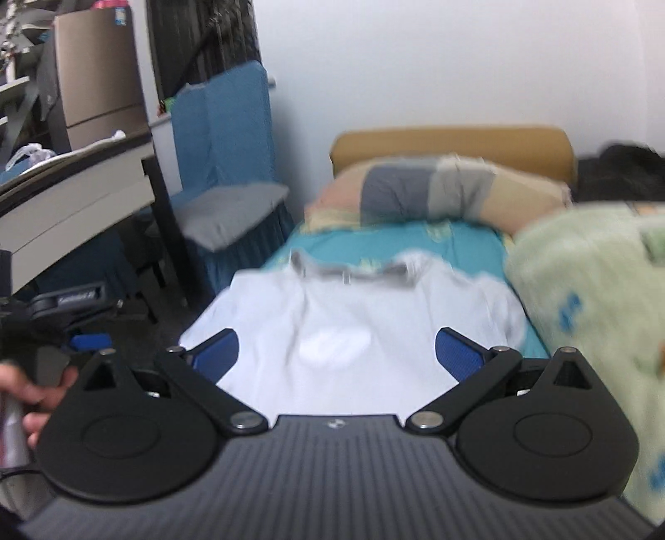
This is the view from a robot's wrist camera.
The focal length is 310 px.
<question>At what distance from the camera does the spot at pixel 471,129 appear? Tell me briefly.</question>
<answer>Around 88.2 centimetres.</answer>
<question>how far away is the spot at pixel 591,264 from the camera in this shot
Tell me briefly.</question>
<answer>Close to 26.1 centimetres.</answer>
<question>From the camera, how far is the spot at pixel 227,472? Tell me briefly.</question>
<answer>Estimated at 4.0 centimetres.</answer>
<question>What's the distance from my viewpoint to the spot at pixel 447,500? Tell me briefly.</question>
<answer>It's roughly 3.4 centimetres from the lens.</answer>
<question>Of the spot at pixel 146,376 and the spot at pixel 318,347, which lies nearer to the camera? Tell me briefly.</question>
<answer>The spot at pixel 146,376, I think.</answer>
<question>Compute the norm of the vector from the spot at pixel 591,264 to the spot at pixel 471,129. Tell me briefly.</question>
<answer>Close to 77.2 centimetres.</answer>
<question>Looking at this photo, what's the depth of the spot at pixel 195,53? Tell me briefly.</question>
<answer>Looks like 125.8 centimetres.</answer>
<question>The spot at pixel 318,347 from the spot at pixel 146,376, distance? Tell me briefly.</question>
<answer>Roughly 33.9 centimetres in a straight line.</answer>
